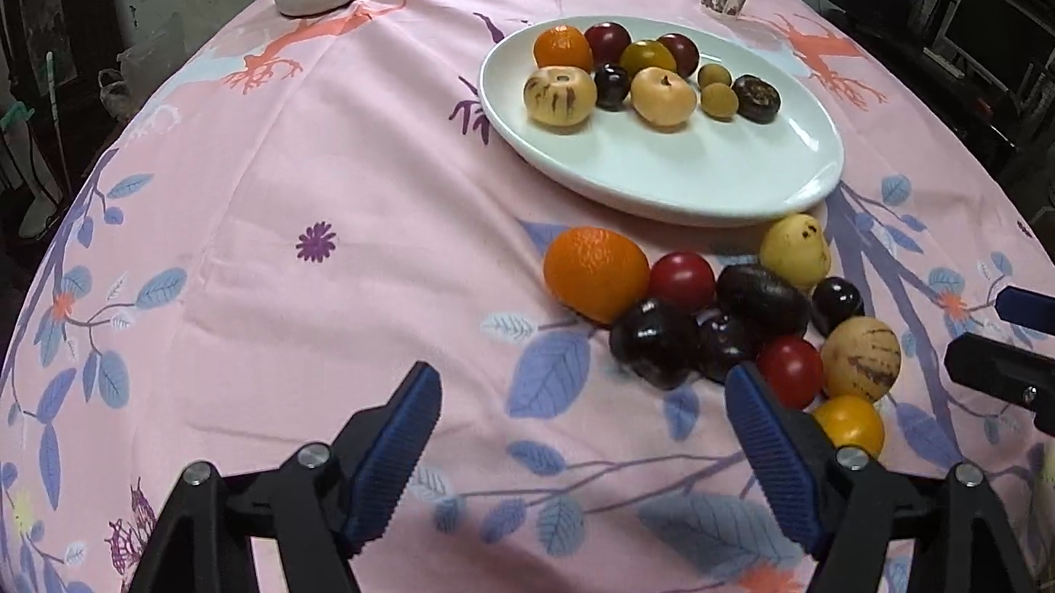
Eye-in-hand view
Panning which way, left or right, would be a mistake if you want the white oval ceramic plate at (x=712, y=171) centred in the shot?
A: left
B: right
A
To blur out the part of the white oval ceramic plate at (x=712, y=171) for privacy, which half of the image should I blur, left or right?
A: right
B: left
A
